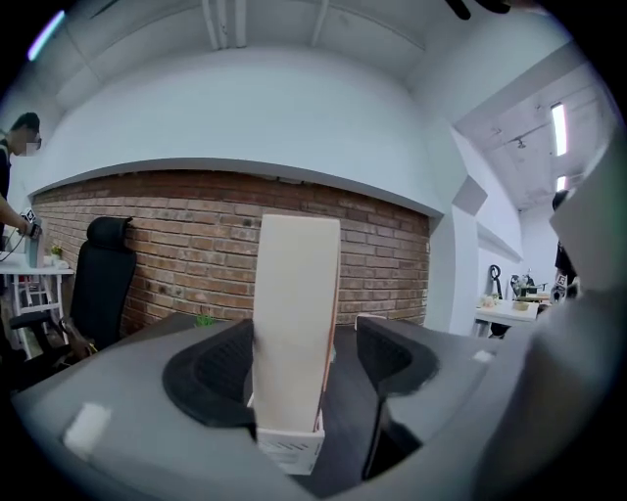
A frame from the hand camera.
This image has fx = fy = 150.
* **the point at [444, 223] distance from viewpoint:** 30.5 inches
* **camera depth of the point at [361, 134]:** 25.9 inches
* **depth offset the point at [241, 262] relative to the point at [276, 361]:** 19.8 inches
* **estimated 3D distance, the point at [234, 292] to the point at [241, 262]:** 5.2 inches
* **point-to-point distance the point at [334, 158]–the point at [444, 223]:** 32.3 inches
* **3D dist the point at [273, 131] to the point at [276, 361]:** 30.4 inches
